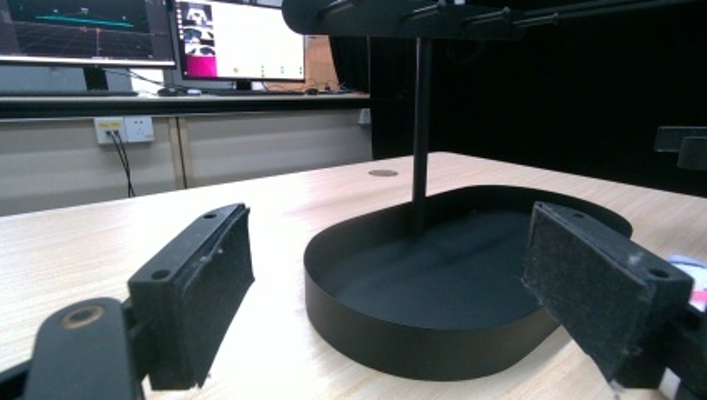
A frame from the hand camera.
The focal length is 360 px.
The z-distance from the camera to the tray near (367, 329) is eighteen centimetres.
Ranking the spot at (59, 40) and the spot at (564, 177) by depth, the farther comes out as the spot at (59, 40).
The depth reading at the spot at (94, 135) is one hundred sixteen centimetres.
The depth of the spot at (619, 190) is fifty-one centimetres.
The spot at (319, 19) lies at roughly twenty-six centimetres from the camera.
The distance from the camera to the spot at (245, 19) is one hundred sixty-three centimetres.
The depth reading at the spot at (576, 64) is ninety-three centimetres.
